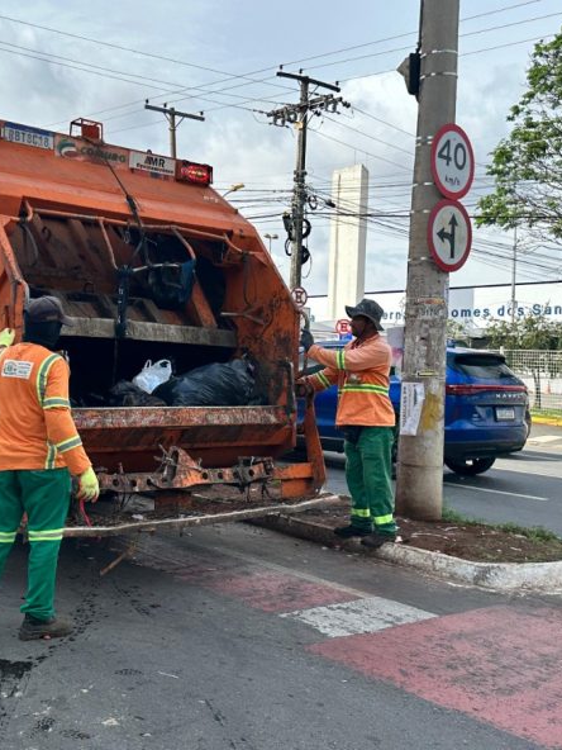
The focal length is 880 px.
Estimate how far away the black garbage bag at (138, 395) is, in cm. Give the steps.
Opposite edges: (110, 401), (164, 401)
Real size ≈ 36.0 cm
Apparent size = 164 - 110 = 54 px
Distance = focal length * real size / apparent size = 880 * 36.0 / 54 = 586.7 cm
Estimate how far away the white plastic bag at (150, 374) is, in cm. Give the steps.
Opposite edges: (167, 359), (142, 391)
Real size ≈ 27.9 cm
Apparent size = sqrt((167 - 142)^2 + (391 - 359)^2) = 41 px
Distance = focal length * real size / apparent size = 880 * 27.9 / 41 = 598.8 cm
